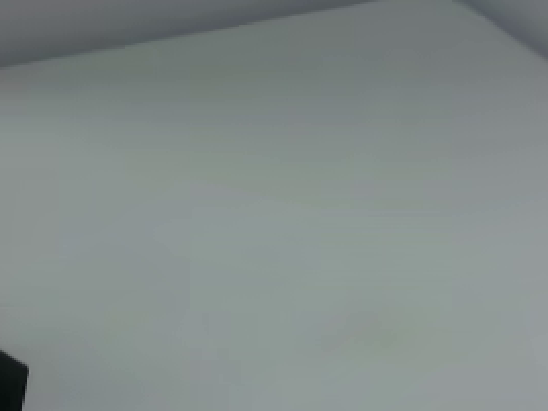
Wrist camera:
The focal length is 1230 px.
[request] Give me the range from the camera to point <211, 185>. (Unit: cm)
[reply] 59.9
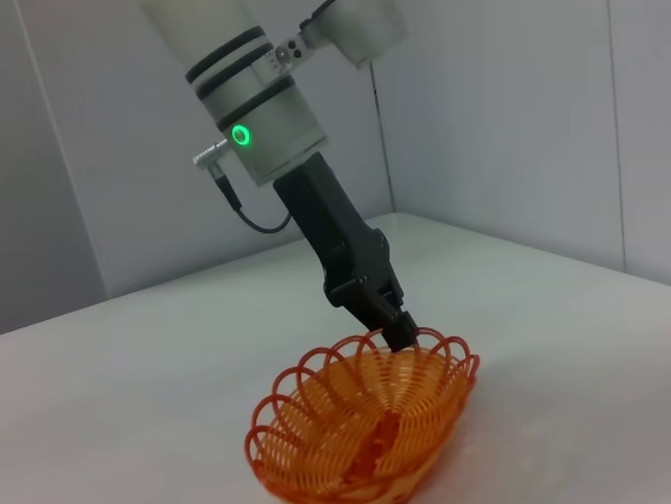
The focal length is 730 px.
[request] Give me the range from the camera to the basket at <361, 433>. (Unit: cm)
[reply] 44.4
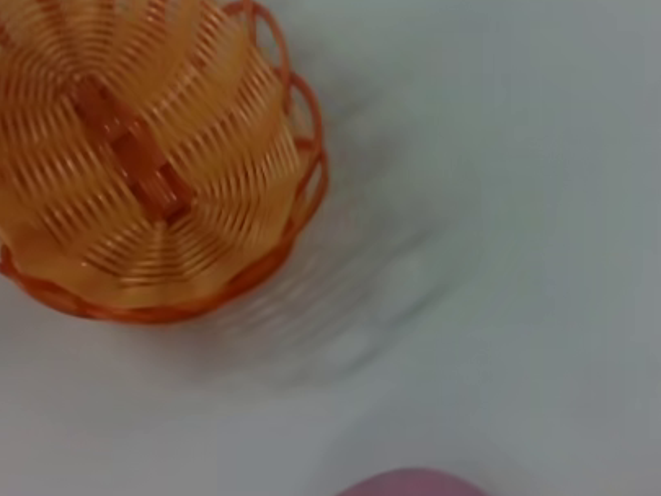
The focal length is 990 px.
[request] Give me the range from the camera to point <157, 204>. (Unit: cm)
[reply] 34.4
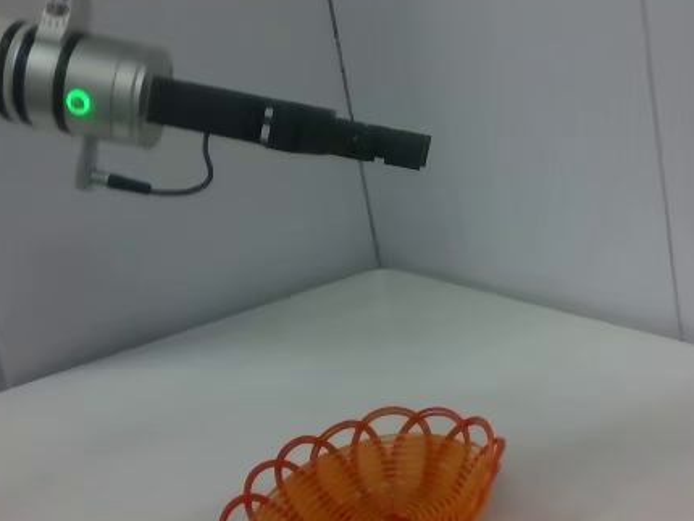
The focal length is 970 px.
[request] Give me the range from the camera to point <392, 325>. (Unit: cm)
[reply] 83.9
